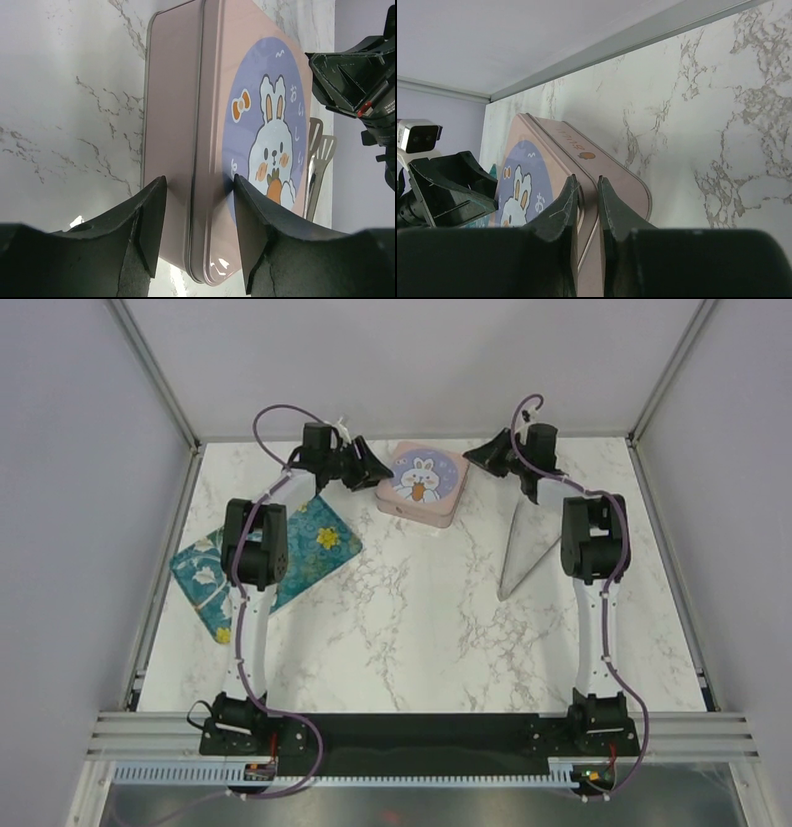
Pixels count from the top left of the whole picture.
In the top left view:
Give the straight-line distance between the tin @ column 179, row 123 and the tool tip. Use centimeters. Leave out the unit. 3.6
